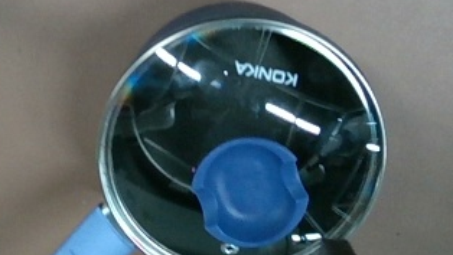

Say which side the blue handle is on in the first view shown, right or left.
left
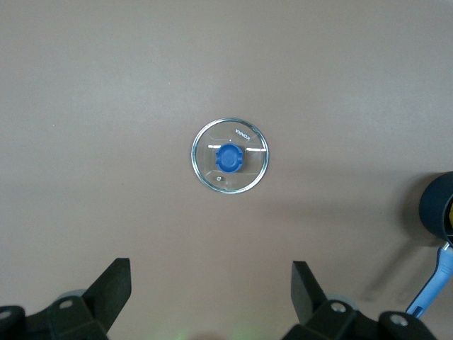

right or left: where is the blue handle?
right
